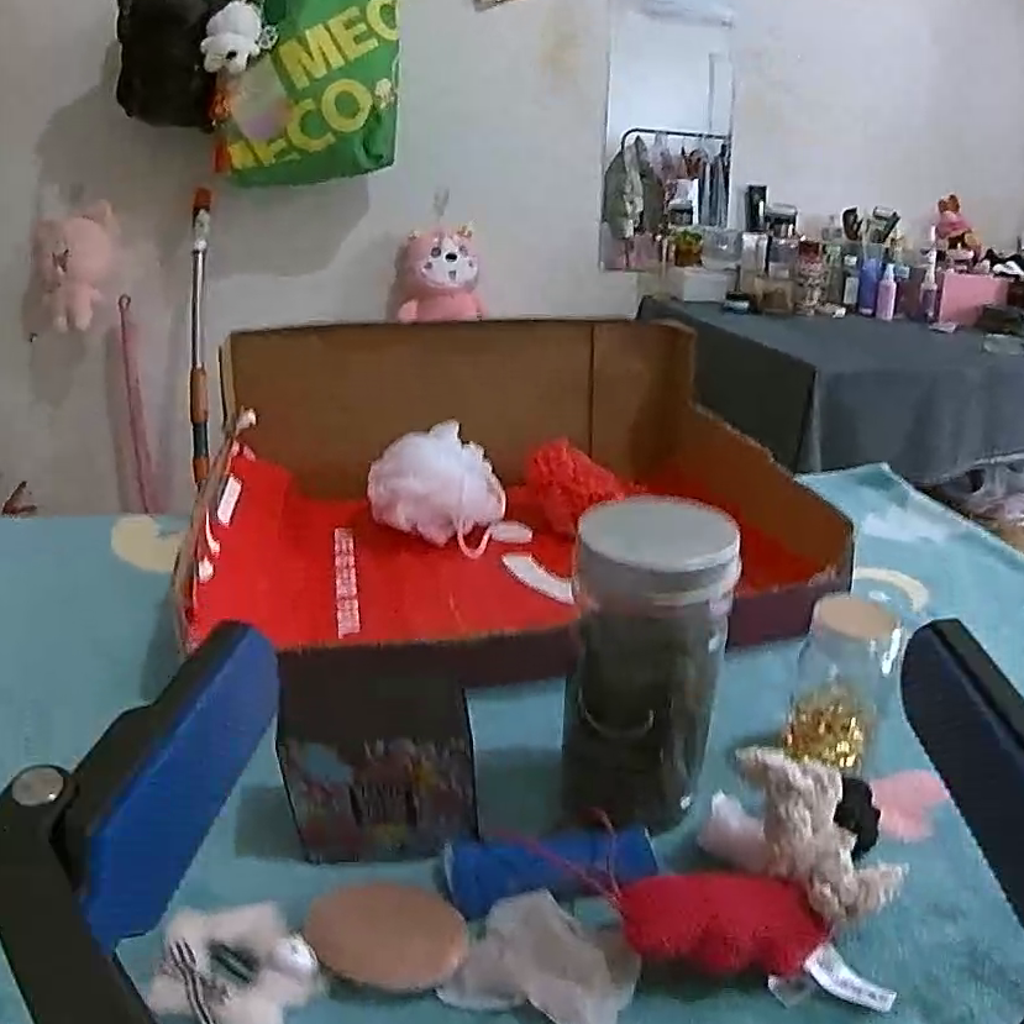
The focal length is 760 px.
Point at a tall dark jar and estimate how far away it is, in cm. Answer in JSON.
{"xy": [651, 665], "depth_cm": 24.3}
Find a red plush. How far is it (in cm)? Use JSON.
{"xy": [717, 918], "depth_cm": 19.4}
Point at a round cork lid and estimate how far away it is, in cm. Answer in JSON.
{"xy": [389, 939], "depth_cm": 19.9}
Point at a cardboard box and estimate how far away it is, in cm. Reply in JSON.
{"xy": [784, 498], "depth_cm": 46.4}
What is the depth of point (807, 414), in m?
1.012
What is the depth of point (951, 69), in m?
1.691
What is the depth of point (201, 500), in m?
0.395
